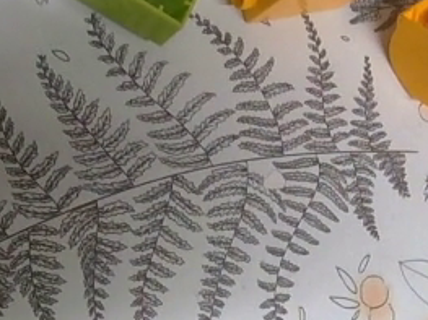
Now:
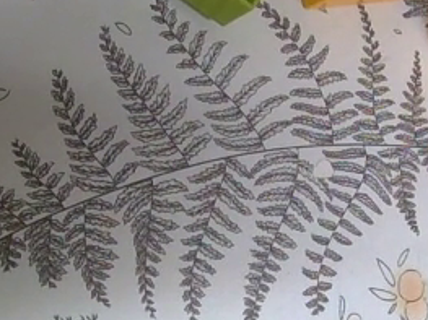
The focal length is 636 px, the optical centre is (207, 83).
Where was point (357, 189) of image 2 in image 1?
[311, 198]
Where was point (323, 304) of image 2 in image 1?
[281, 316]
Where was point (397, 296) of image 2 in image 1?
[360, 303]
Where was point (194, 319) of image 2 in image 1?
out of view
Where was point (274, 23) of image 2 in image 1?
[215, 39]
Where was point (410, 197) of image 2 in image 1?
[368, 202]
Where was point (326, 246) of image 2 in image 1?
[281, 257]
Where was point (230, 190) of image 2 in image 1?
[178, 208]
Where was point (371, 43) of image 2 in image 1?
[318, 51]
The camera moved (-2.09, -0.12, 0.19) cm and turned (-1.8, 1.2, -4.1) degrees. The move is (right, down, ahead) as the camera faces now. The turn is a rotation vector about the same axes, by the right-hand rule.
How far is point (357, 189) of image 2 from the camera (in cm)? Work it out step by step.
Match in image 1: (311, 198)
Lens distortion: small
Without the rotation = (311, 198) rotated by (1.8, -1.2, 4.1) degrees = (289, 184)
Parallax in x = 289 - 357 = -68 px
Pixels from centre = 289 - 207 = 82 px
Depth = (focal length × move right - pixels from centre × move ahead) / parallax = (636 × (-2.09) - 82 × 0.19) / (-68) = (-1329.24 - 15.58) / (-68) = -1344.82 / (-68) = 19.8 cm
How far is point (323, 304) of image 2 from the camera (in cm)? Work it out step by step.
Match in image 1: (281, 316)
Lens distortion: small
Without the rotation = (281, 316) rotated by (1.8, -1.2, 4.1) degrees = (251, 297)
Parallax in x = 251 - 323 = -72 px
Pixels from centre = 251 - 207 = 44 px
Depth = (focal length × move right - pixels from centre × move ahead) / parallax = (636 × (-2.09) - 44 × 0.19) / (-72) = (-1329.24 - 8.36) / (-72) = -1337.6 / (-72) = 18.6 cm
